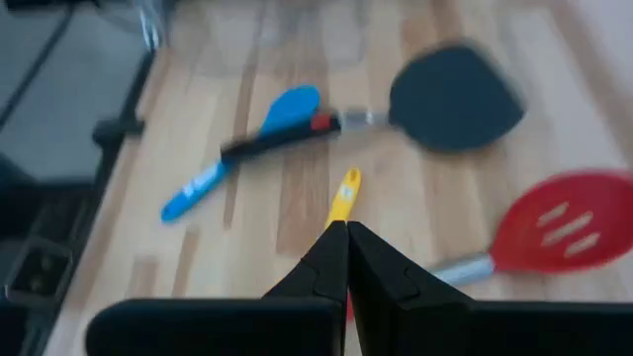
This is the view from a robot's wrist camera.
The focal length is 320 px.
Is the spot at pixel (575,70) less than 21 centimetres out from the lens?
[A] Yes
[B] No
[B]
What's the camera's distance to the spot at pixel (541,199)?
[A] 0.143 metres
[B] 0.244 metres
[B]
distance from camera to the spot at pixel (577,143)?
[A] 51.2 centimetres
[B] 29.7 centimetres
[B]
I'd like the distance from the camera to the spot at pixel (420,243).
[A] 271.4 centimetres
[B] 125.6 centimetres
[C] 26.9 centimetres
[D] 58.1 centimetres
[C]
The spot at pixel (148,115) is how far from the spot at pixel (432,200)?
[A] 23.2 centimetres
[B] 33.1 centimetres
[B]
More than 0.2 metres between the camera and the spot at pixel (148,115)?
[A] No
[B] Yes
[B]
